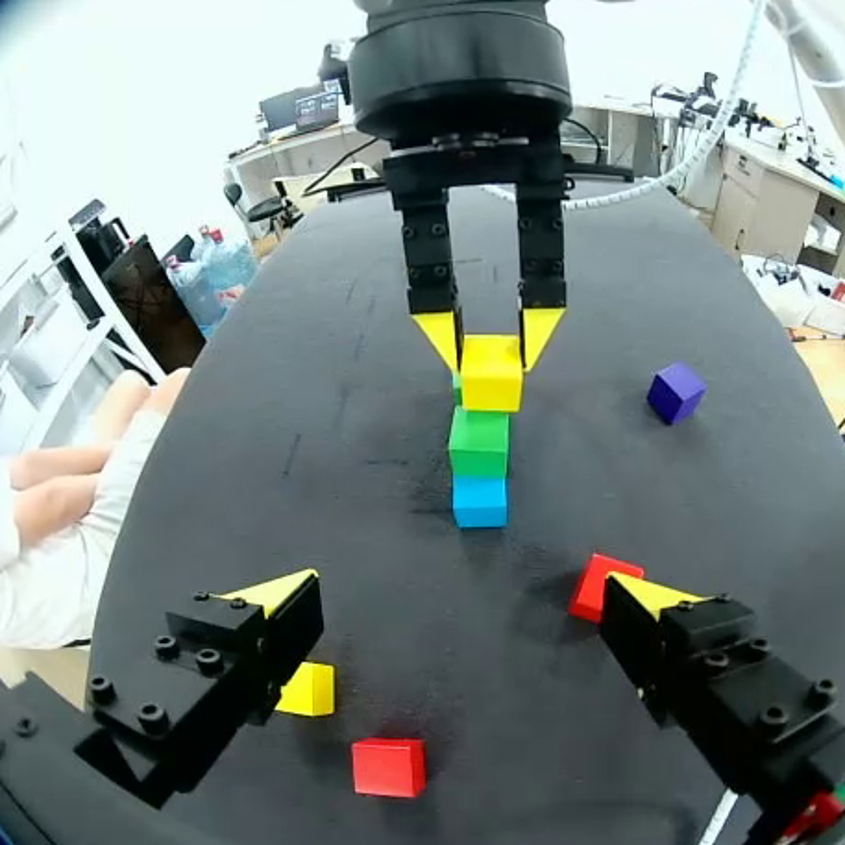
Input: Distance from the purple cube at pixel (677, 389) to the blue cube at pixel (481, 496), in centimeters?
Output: 16.2
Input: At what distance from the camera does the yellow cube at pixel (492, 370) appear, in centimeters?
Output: 19.0
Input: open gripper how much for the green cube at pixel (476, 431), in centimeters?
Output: 3.0
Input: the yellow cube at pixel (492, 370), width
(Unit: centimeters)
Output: 3.0
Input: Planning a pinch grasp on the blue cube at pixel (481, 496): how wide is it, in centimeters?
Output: 2.9
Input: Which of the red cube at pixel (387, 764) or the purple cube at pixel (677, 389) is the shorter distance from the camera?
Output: red cube
